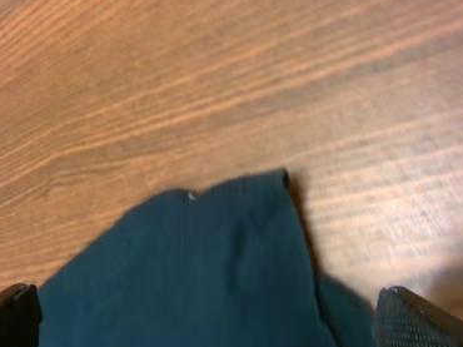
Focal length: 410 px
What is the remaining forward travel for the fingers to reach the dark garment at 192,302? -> Estimated 7 cm.
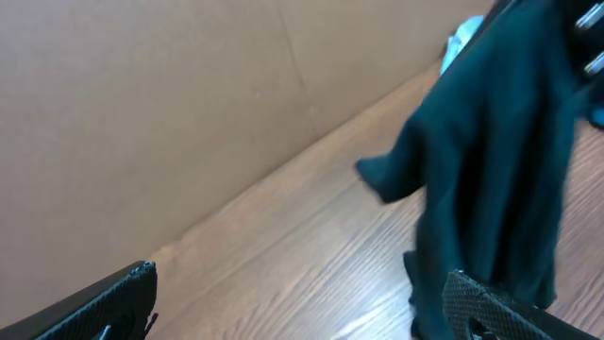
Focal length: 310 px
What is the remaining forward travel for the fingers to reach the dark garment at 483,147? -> Estimated 6 cm.
